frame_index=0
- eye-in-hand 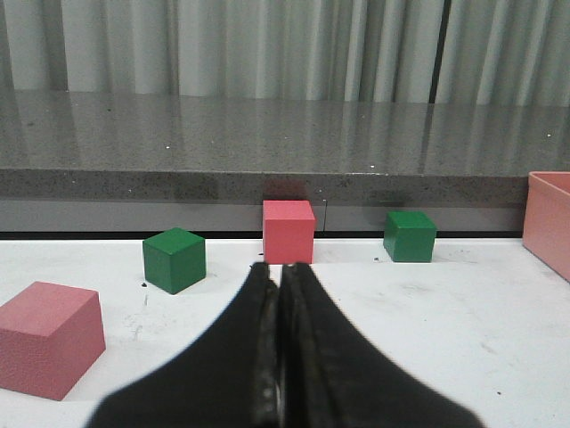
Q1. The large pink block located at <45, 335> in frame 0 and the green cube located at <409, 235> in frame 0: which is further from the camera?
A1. green cube

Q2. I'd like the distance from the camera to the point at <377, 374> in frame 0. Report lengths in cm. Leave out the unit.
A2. 6.8

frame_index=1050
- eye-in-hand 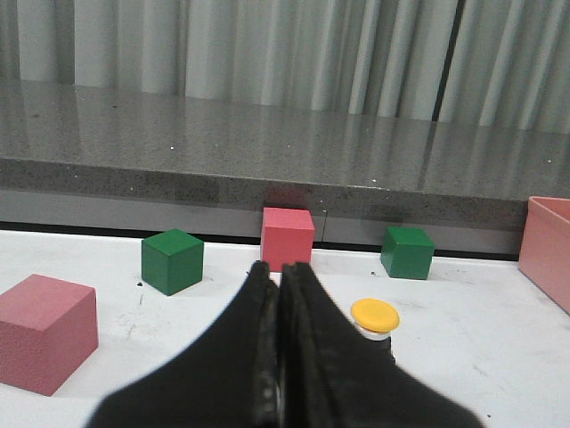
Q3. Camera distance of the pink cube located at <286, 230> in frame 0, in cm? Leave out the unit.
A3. 51.4

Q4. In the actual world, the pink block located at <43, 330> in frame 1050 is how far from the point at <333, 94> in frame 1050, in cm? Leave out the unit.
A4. 100.6

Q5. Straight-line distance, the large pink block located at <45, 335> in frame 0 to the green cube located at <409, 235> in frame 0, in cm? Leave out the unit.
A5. 39.6

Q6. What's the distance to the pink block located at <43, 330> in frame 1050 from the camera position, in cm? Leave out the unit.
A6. 30.7

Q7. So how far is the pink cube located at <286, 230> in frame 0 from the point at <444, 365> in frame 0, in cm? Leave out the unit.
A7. 21.8

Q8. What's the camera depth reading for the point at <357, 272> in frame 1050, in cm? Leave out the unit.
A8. 55.3

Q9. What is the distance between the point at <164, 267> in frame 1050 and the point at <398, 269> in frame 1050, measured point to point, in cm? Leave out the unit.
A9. 28.1

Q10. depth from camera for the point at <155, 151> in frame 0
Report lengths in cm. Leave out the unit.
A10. 63.4

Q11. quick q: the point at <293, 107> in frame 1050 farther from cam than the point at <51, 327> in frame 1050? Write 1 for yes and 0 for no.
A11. 1

